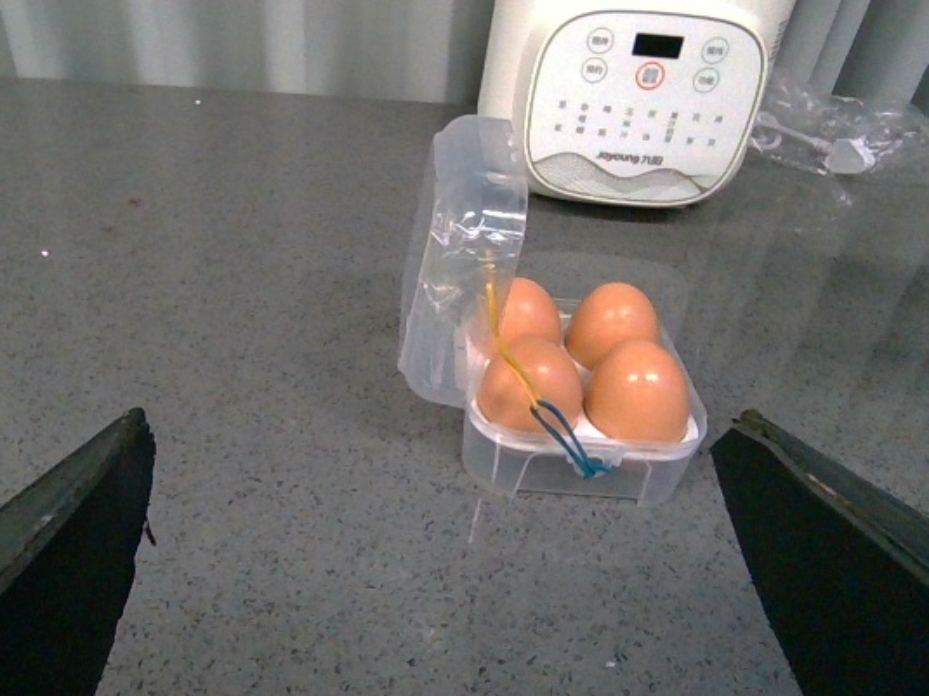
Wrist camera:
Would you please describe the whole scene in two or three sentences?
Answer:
An open clear plastic container holding four brown eggs sits on a dark grey speckled surface, with a yellow and blue cord at its front. Behind it stands a white appliance with a control panel, and some clear plastic wrapping with a white plug lies to the right. Two dark gripper fingers reach in from the lower left and right edges.
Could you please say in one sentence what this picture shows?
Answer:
The picture shows a gripper's view of four brown eggs in an open clear plastic container on a dark speckled surface, with a white appliance behind it.
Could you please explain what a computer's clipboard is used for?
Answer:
It temporarily holds copied or cut content so that it can be pasted elsewhere.
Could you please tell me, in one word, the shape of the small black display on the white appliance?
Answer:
Rectangular
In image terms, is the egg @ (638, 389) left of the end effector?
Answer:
No.
